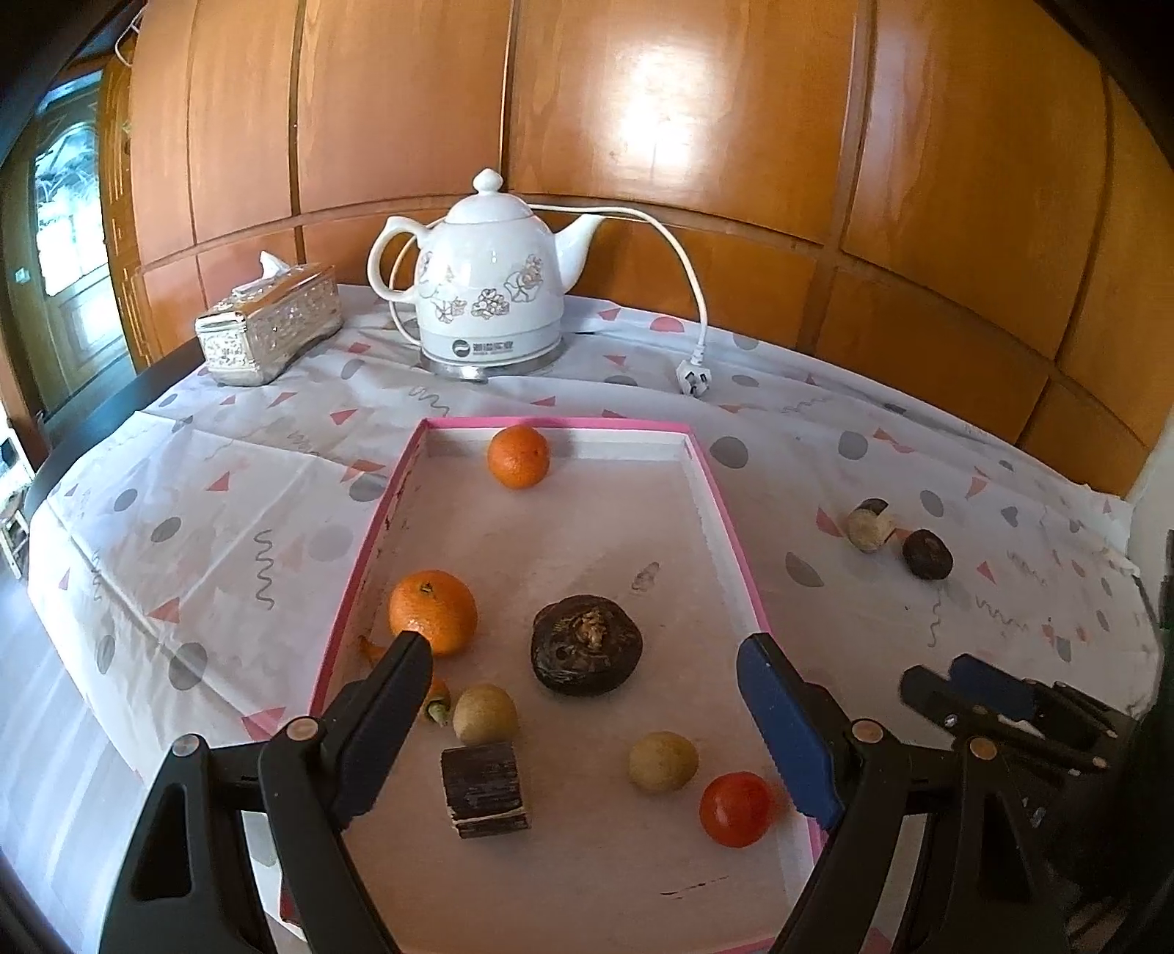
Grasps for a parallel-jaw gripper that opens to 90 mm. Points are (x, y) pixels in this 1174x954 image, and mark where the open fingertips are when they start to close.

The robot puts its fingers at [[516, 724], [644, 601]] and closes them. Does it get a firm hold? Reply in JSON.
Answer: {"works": true}

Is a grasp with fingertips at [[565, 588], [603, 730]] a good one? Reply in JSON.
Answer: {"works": true}

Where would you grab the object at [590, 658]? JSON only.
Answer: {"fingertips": [[509, 644], [664, 663]]}

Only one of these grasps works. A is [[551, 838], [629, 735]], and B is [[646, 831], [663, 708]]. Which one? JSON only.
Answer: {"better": "B", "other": "slips"}

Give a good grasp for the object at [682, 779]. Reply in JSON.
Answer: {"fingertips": [[623, 820], [692, 718]]}

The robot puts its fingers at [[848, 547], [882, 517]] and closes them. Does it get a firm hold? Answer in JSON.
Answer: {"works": true}

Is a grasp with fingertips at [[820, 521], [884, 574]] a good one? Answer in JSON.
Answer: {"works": false, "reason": "misses"}

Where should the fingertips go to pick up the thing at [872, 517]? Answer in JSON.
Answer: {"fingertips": [[836, 507], [895, 557]]}

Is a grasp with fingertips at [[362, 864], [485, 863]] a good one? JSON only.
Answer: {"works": false, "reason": "slips"}

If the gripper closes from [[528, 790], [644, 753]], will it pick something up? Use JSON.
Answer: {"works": false, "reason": "finger_hits_object"}

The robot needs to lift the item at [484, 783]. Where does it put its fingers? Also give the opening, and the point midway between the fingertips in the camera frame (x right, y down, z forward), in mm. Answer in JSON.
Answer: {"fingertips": [[430, 806], [553, 788]], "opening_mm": 48, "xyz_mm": [-34, 106, 140]}

